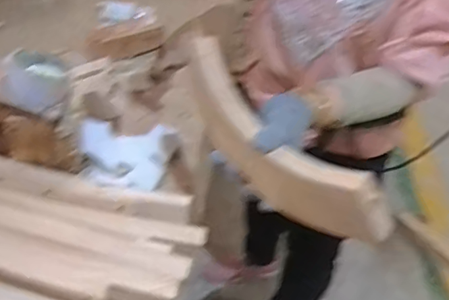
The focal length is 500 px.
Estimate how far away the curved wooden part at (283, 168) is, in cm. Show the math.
Opposite edges: (188, 50), (393, 227)
Physical size ≈ 30.9 cm
Size in pixels = √((393 − 188)² + (227 − 50)²) = 271 px
Depth = focal length × physical size / size in pixels = 500 × 30.9 / 271 = 57.0 cm
